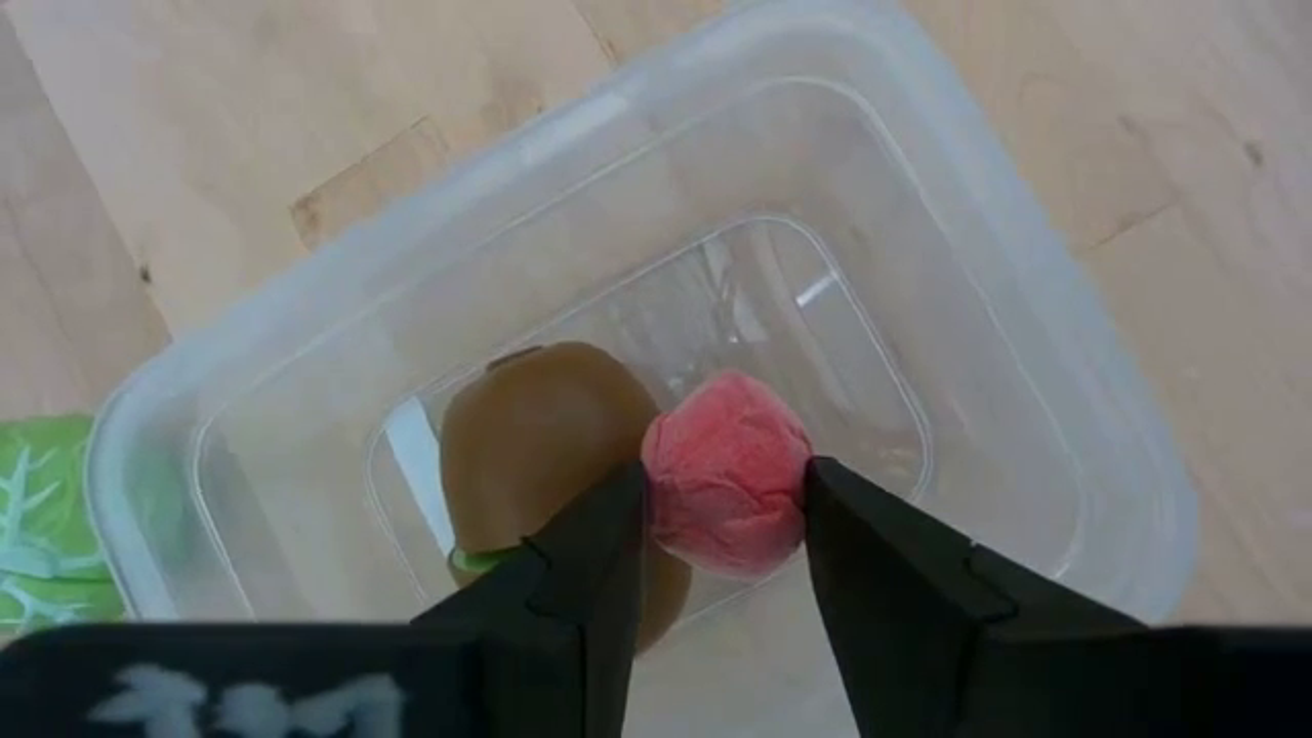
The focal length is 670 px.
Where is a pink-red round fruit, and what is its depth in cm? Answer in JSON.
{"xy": [730, 472], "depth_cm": 9.7}
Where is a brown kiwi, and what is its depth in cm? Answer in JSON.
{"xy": [538, 445], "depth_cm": 11.7}
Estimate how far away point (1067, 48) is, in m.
0.150
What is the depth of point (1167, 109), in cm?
14.7
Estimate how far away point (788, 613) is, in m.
0.157
